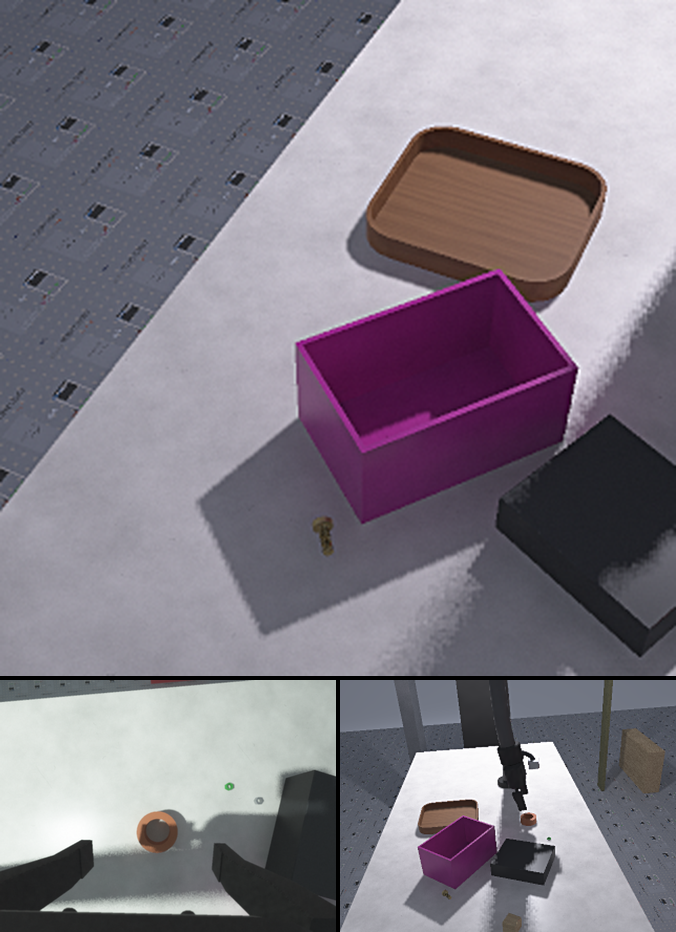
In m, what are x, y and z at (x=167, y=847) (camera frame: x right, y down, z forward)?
(-0.001, 0.050, 0.163)

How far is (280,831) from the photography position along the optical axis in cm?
17.8

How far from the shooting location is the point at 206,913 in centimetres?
17.9

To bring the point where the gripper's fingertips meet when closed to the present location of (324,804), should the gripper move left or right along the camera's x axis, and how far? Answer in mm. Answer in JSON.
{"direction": "right", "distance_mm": 193}

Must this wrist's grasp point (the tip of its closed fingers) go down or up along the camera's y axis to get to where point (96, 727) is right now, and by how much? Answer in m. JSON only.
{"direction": "up", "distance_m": 0.151}

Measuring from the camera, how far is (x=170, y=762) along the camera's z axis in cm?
18.9

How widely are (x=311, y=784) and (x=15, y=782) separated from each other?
0.371m

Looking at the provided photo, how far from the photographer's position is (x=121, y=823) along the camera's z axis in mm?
181

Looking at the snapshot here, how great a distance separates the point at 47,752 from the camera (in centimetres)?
18.3

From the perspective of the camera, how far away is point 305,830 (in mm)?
151

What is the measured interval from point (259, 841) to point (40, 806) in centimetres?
30.2

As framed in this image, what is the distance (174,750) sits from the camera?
190 millimetres

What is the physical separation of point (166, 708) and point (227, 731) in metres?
0.095

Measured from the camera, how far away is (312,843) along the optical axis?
0.494ft

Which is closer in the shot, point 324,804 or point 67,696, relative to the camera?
point 324,804

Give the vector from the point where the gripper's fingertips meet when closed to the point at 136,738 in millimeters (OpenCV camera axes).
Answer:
(-33, -137, 79)

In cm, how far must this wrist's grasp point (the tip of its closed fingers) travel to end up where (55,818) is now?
15.5

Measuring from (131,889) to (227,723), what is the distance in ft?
0.884

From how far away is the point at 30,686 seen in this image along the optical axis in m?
1.074

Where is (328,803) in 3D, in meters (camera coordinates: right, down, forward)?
(0.185, -0.003, 0.154)

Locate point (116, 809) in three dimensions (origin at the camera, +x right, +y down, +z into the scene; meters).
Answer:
(-0.070, 0.005, 0.182)

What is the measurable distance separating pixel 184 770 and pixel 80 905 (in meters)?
0.226

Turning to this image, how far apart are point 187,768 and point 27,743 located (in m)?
0.222
